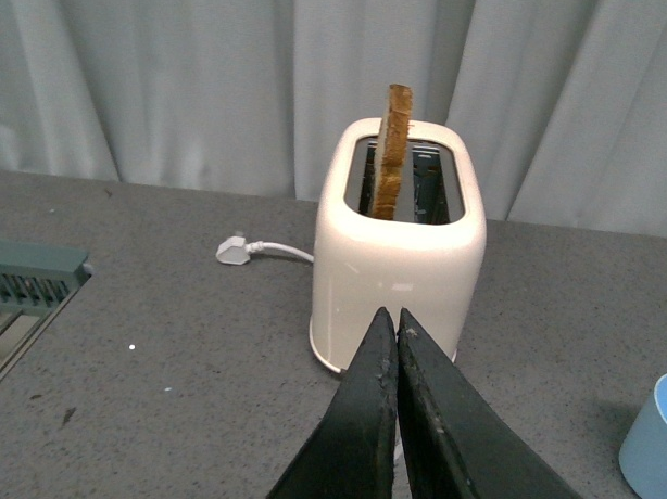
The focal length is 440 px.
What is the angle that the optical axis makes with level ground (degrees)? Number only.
37
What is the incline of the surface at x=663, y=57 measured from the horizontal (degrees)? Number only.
88
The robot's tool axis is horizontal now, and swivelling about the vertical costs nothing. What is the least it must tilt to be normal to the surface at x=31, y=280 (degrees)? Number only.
15
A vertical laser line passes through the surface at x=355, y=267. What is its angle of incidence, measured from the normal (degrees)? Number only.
88
